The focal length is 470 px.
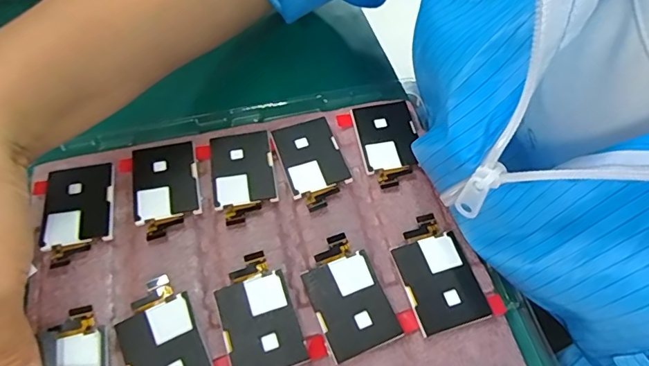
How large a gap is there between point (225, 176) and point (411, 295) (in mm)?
120

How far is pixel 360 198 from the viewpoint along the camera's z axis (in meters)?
0.270

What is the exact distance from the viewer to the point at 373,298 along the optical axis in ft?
0.758

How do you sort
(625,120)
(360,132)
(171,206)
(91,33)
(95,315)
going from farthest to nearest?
(360,132), (171,206), (95,315), (91,33), (625,120)

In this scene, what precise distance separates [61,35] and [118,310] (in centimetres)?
12.9

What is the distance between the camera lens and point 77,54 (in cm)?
20.0

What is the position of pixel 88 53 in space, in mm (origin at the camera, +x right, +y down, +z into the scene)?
(-102, -56, 204)

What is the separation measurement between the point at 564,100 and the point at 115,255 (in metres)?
0.224

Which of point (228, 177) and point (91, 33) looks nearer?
point (91, 33)

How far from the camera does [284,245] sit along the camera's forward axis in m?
0.252

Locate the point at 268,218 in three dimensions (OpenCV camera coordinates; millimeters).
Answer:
(-31, 19, 259)

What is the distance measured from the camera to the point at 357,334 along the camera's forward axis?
22.2 centimetres

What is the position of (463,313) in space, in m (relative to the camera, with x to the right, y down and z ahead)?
(0.067, 0.062, 0.227)

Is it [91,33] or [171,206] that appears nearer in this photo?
[91,33]

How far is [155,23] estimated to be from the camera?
0.227m

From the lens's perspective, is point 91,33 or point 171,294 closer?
point 91,33

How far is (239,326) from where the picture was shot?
0.224m

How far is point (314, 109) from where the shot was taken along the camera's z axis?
1.010 feet

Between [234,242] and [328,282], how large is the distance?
56mm

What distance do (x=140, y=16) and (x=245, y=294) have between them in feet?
0.461

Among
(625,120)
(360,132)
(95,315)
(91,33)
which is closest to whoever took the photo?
(625,120)

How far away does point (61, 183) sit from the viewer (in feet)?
0.853

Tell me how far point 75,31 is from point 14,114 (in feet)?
0.145
